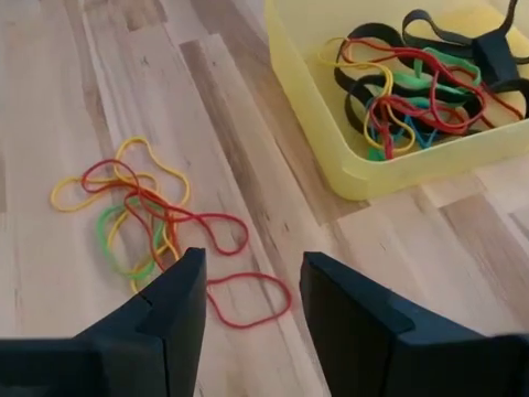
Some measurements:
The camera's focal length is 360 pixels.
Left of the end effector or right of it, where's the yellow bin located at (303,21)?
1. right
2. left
1
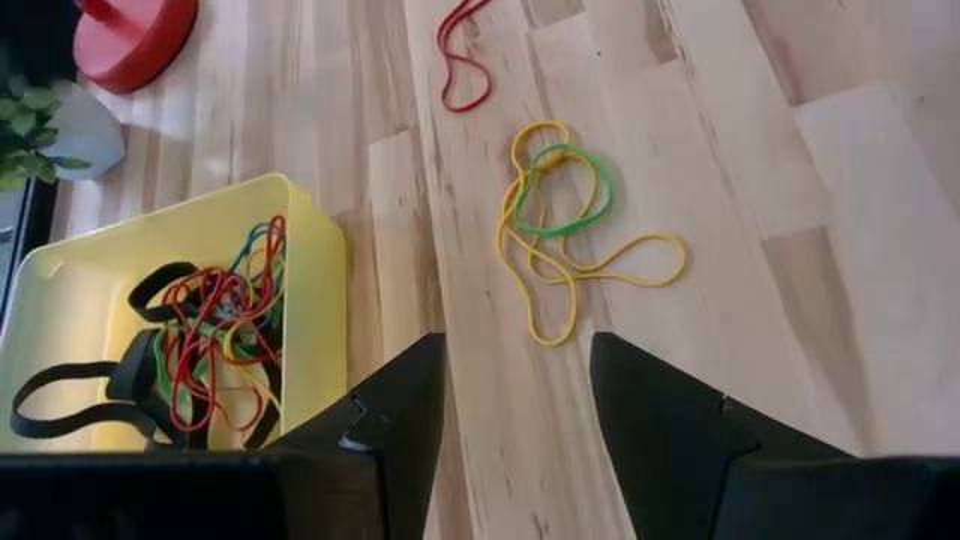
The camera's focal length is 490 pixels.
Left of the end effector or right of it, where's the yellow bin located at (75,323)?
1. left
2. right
1
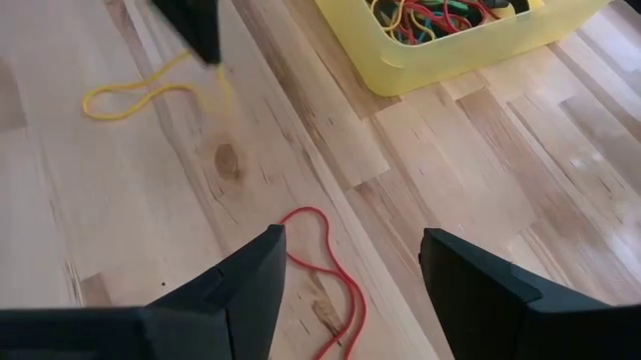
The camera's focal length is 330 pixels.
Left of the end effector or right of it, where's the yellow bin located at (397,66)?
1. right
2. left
1
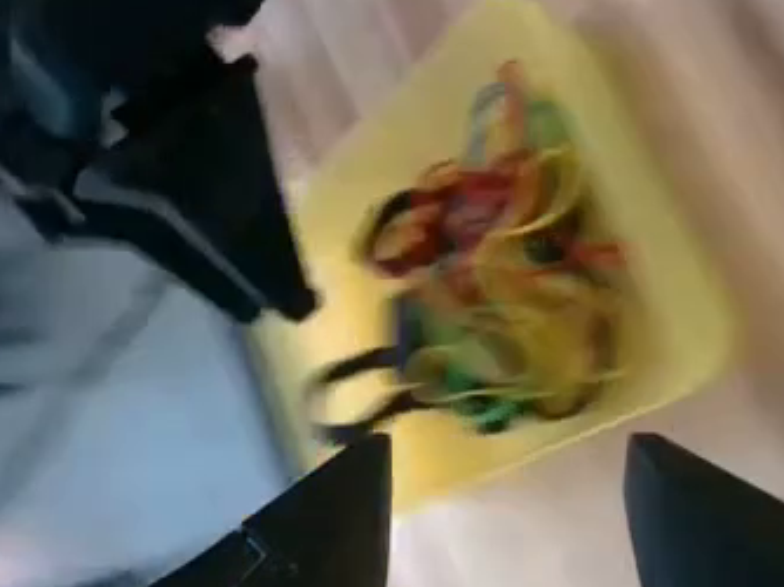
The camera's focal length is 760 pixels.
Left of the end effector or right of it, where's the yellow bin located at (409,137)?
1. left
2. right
1
